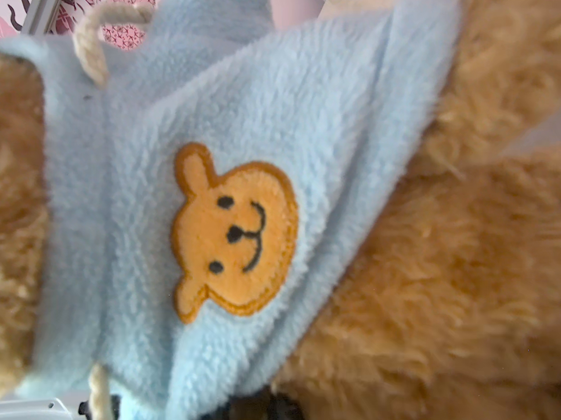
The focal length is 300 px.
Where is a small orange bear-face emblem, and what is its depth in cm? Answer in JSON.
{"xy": [236, 221], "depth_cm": 7.2}
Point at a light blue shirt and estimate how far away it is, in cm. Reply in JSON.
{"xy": [315, 100], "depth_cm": 6.5}
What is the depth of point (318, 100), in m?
0.064
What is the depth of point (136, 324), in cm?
7.6
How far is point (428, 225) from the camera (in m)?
0.072
